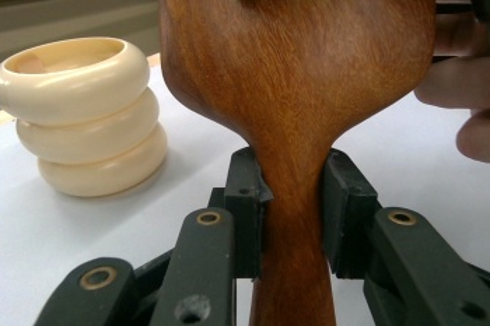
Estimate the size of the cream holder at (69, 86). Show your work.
True size ≈ 12.8 cm
Edge pixels: (60, 40), (99, 195)
Size in pixels = sqrt((99 - 60)^2 + (195 - 40)^2) = 160 px
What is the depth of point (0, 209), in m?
0.24
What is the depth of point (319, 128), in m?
0.08
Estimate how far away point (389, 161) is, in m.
0.27
